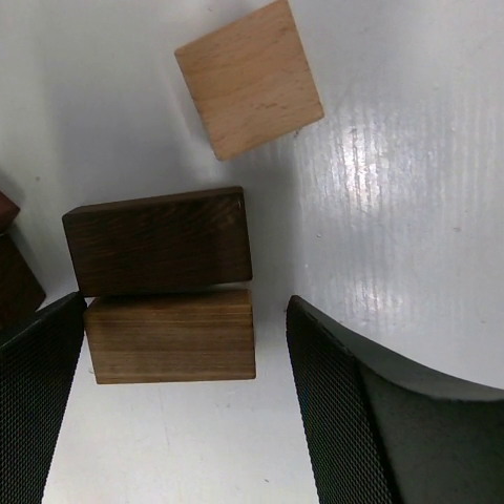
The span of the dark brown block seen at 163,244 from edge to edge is 3.1 centimetres.
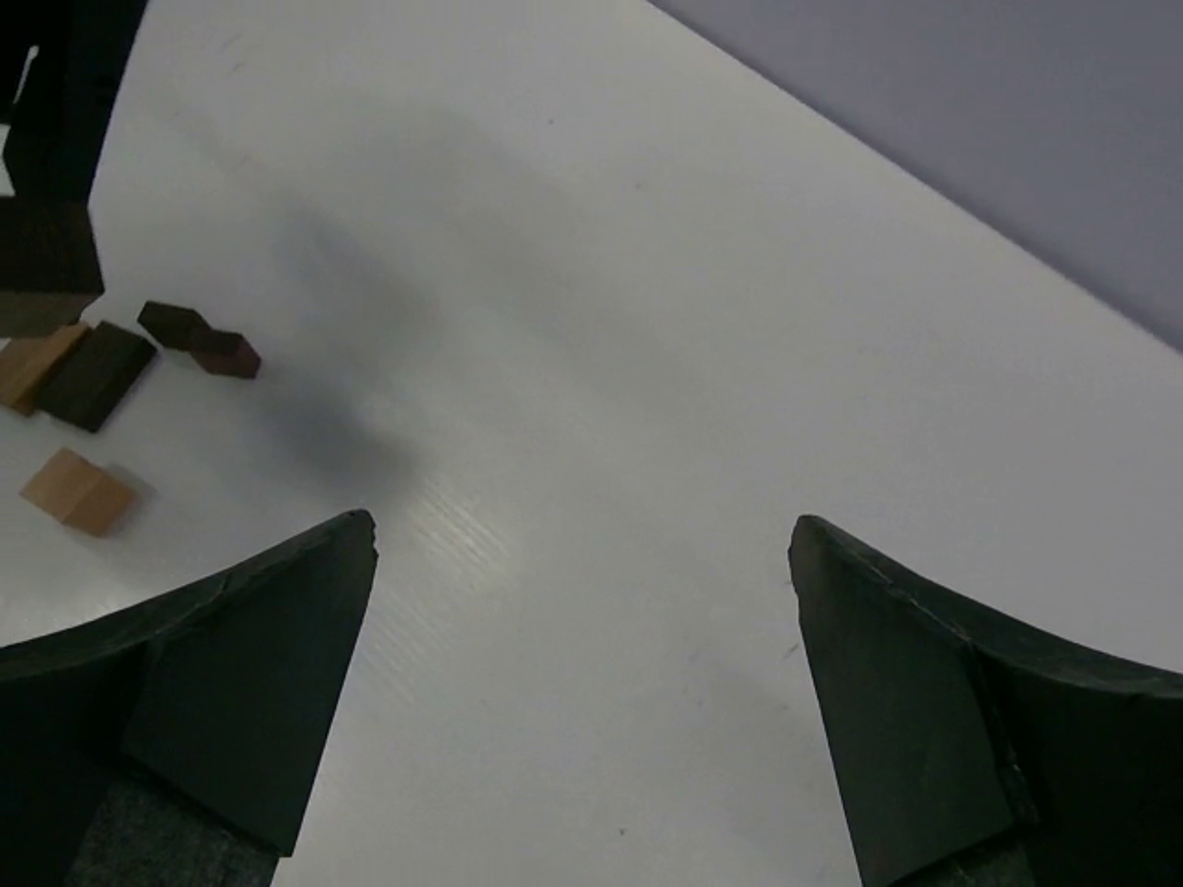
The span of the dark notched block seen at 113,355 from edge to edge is 3.6 centimetres.
